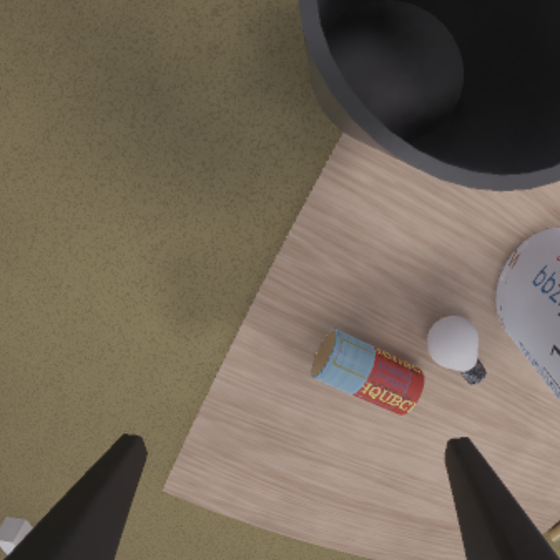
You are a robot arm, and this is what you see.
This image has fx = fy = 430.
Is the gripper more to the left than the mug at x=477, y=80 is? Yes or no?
yes

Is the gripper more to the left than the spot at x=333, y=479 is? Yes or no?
yes

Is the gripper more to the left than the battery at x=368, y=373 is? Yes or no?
yes

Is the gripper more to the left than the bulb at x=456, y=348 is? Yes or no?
yes

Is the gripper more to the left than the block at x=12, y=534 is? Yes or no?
no

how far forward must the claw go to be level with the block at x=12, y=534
7.4 centimeters

